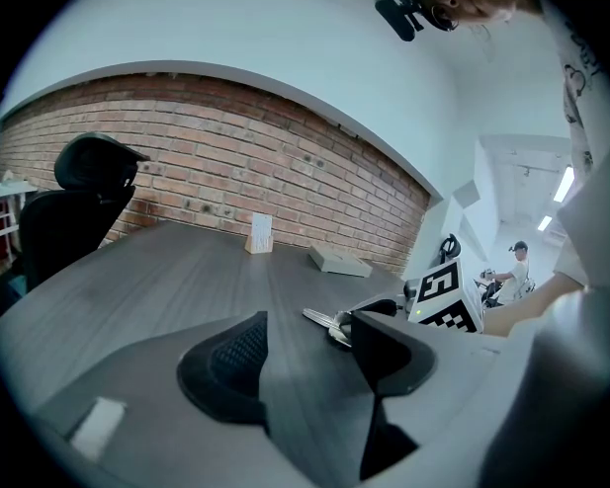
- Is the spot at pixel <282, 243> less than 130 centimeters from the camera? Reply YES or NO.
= YES
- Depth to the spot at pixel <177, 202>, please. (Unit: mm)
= 535
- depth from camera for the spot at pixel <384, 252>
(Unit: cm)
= 101.4
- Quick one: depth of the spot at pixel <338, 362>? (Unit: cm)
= 19.7
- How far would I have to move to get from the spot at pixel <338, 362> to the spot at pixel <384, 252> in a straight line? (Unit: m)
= 0.981
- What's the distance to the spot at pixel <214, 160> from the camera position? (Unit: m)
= 0.537
